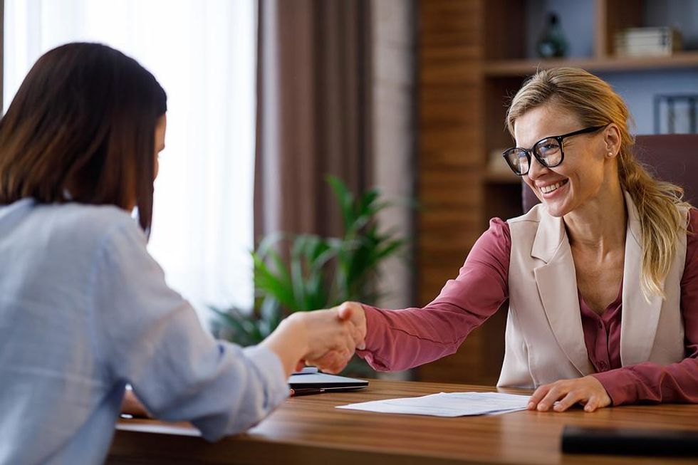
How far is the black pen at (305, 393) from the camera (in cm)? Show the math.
Edge pixels: (290, 393), (324, 391)
Physical size across the line of sight ≈ 6.2 cm
Size in pixels = sqrt((324 - 290)^2 + (393 - 391)^2) = 34 px
Focal length ≈ 2160 px
Depth = focal length * physical size / size in pixels = 2160 * 6.2 / 34 = 393.9 cm
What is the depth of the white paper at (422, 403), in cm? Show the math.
Edge pixels: (336, 407), (527, 407)
Physical size across the line of sight ≈ 33.0 cm
Size in pixels = 527 - 336 = 191 px
Depth = focal length * physical size / size in pixels = 2160 * 33.0 / 191 = 373.2 cm
